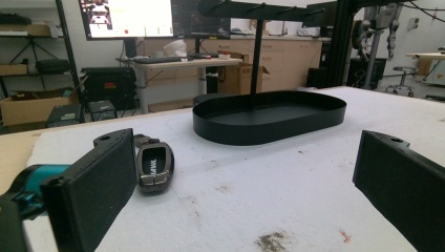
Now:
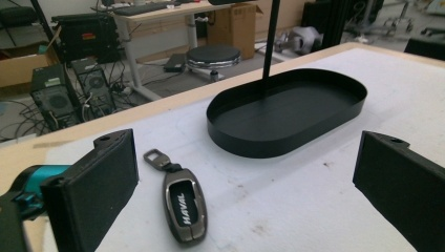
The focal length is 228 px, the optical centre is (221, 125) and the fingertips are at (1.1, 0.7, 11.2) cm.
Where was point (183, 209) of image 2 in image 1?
[153, 168]
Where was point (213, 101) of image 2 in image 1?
[202, 104]
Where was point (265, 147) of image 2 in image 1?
[243, 132]
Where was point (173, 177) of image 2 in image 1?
[149, 145]
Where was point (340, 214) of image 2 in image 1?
[307, 183]
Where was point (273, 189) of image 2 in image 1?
[244, 164]
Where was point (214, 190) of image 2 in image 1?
[187, 162]
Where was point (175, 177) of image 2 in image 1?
[151, 145]
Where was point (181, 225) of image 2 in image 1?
[145, 174]
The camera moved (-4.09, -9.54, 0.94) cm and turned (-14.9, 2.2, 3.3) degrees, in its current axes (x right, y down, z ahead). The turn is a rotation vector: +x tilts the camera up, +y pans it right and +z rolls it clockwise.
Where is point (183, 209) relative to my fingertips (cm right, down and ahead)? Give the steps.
In image 1: (153, 168)
Lens distortion: small
Without the rotation = (153, 168) rotated by (14.9, -2.2, -3.3) degrees = (145, 112)
Shift in y = 112 − 209 = -97 px
Pixels from centre = 112 − 125 = -13 px
Depth = (focal length × move down − pixels from centre × move ahead) ÷ shift = (228 × (-9.54) − (-13) × 0.94) ÷ (-97) = (-2175.12 − (-12.22)) ÷ (-97) = -2162.9 ÷ (-97) = 22.3 cm
Right of the camera = (x − centre x) × depth ÷ focal length = (183 − 221) × 22.3 ÷ 228 = -3.7 cm
Down from the camera = (y − centre y) × depth ÷ focal length = (209 − 125) × 22.3 ÷ 228 = 8.2 cm
Offset = (right, down, depth) − fingertips = (-3.7, 8.2, 22.3) − (1.1, 0.7, 11.2) = (-4.8, 7.5, 11.1) cm
Between the fingers? no
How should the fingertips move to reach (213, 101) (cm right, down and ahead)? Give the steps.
In image 1: (202, 104)
Lens distortion: small
Without the rotation = (202, 104) rotated by (14.9, -2.2, -3.3) degrees = (189, 43)
Shift in y = 43 − 101 = -58 px
Pixels from centre = 43 − 125 = -82 px
Depth = (focal length × move down − pixels from centre × move ahead) ÷ shift = (228 × (-9.54) − (-82) × 0.94) ÷ (-58) = (-2175.12 − (-77.08)) ÷ (-58) = -2098.04 ÷ (-58) = 36.2 cm
Right of the camera = (x − centre x) × depth ÷ focal length = (213 − 221) × 36.2 ÷ 228 = -1.3 cm
Down from the camera = (y − centre y) × depth ÷ focal length = (101 − 125) × 36.2 ÷ 228 = -3.8 cm
Offset = (right, down, depth) − fingertips = (-1.3, -3.8, 36.2) − (1.1, 0.7, 11.2) = (-2.4, -4.5, 25.0) cm
Between the fingers? no
